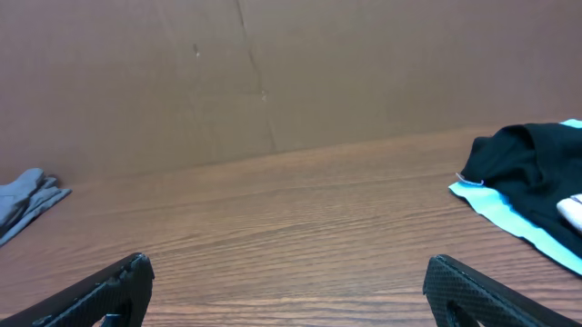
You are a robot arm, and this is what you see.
The black garment at (x=524, y=160) is located 16.0 inches from the end effector's fingertips.
